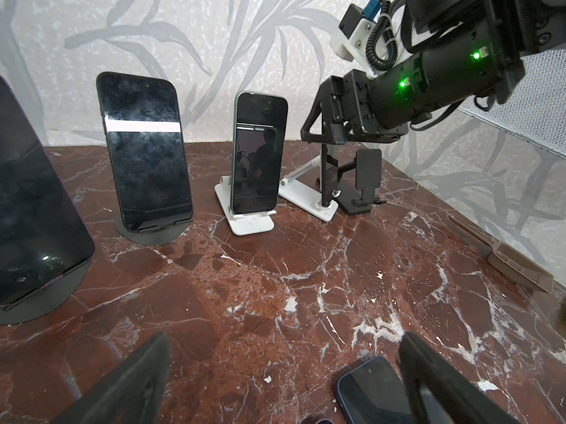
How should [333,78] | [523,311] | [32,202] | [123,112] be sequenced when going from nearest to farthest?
[32,202] → [123,112] → [333,78] → [523,311]

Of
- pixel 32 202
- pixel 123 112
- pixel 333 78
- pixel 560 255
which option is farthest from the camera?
pixel 560 255

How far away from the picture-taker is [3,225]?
0.17m

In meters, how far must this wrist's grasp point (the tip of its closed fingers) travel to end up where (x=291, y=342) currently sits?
0.17

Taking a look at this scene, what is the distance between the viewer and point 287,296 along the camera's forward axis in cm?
28.8

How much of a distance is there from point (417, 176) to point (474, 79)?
0.60m

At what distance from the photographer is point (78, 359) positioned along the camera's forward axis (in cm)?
19.2

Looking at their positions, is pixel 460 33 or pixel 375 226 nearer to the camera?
pixel 460 33

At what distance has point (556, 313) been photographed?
41.5 centimetres

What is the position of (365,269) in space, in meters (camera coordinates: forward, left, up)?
(0.360, -0.126, -0.082)

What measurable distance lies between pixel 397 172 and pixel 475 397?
704 millimetres

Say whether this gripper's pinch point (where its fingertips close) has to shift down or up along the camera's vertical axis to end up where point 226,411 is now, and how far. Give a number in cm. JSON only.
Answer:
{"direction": "down", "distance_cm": 10.2}

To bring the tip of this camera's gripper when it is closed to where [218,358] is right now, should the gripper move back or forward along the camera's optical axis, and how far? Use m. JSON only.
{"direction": "forward", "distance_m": 0.125}

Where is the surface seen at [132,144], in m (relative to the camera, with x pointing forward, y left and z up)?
(0.241, 0.152, 0.064)

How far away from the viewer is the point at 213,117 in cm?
52.6

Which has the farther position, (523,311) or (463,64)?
(523,311)

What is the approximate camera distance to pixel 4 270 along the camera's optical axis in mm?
171

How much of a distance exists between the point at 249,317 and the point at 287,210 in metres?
0.19

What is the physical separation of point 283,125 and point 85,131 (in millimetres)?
353

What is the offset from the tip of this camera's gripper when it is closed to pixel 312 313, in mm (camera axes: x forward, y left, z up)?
(185, -34, -63)

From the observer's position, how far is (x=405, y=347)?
3.52 inches

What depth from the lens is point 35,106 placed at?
1.171 feet

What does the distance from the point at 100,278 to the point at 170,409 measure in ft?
0.46

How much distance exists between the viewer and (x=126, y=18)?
35.7cm

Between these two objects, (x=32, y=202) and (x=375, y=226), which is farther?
(x=375, y=226)

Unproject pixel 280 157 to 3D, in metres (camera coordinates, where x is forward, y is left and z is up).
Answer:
(0.328, 0.004, 0.071)

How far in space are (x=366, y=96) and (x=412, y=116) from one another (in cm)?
5.3
